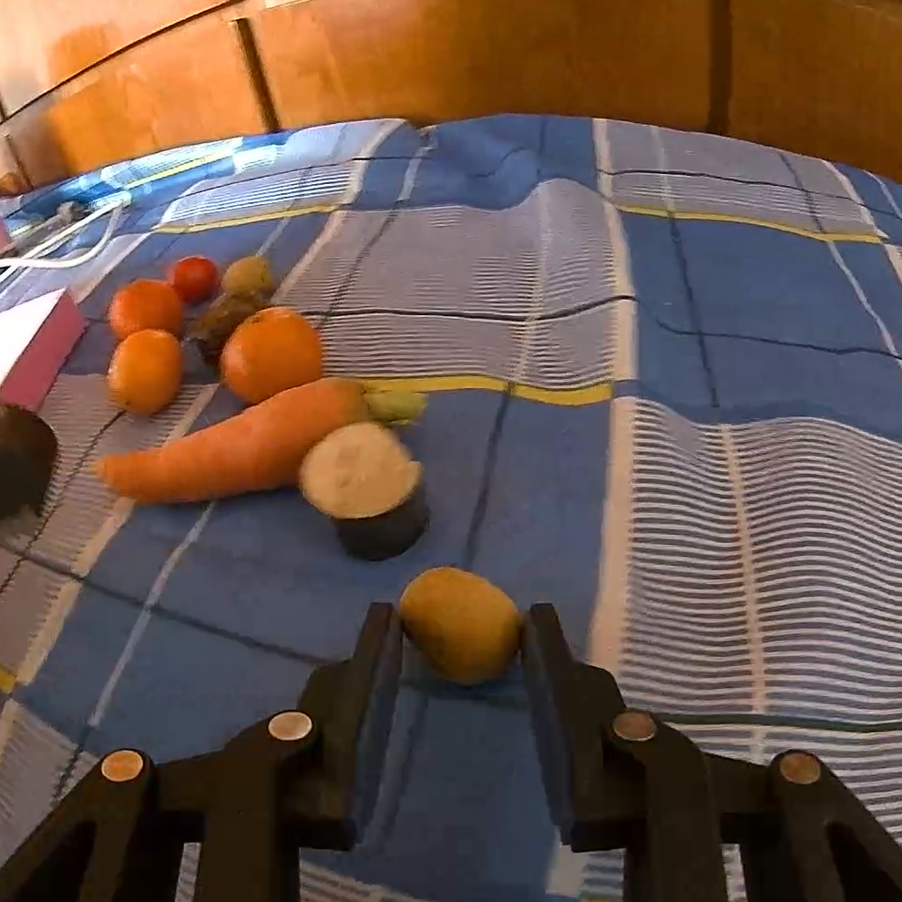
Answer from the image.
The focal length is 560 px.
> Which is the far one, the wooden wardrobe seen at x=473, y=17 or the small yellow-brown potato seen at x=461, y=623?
The wooden wardrobe is farther.
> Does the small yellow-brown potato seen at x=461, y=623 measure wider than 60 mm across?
no
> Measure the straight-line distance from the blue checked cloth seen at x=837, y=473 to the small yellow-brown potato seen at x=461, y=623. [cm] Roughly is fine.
About 13 cm.
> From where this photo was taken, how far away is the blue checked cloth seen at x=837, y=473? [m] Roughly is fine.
The blue checked cloth seen at x=837, y=473 sits about 0.15 m away.
